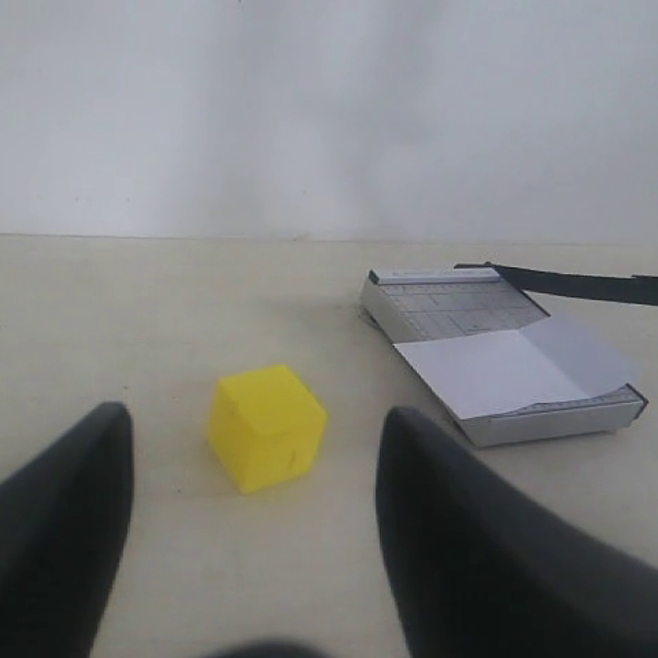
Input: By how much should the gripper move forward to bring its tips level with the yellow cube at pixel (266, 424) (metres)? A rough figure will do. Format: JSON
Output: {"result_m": 0.29}
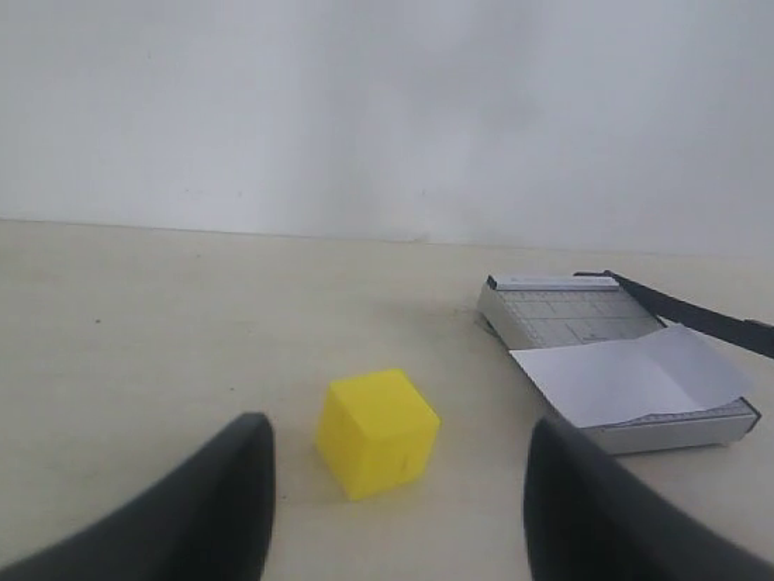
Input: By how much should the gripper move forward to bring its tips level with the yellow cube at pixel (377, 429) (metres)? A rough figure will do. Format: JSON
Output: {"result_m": 0.29}
